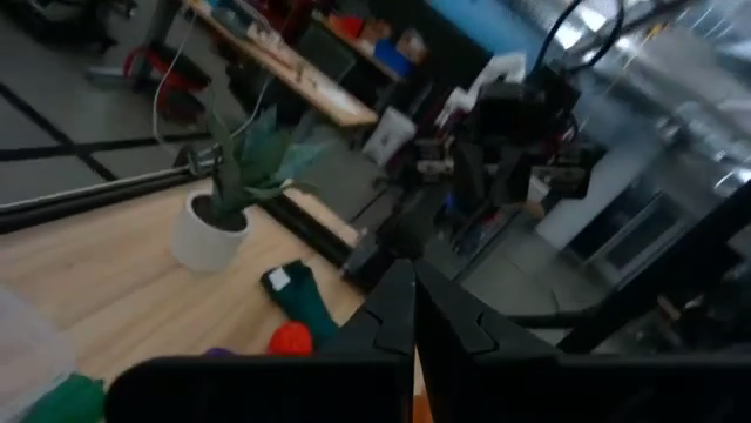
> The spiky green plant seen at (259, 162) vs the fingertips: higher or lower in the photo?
In the photo, the spiky green plant seen at (259, 162) appears higher than the fingertips.
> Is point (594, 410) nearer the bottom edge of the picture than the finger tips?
Yes.
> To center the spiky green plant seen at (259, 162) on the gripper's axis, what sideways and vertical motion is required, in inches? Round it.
Move 6 inches left and 2 inches down.
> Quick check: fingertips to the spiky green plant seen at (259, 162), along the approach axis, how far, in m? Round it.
0.39 meters from the fingertips.
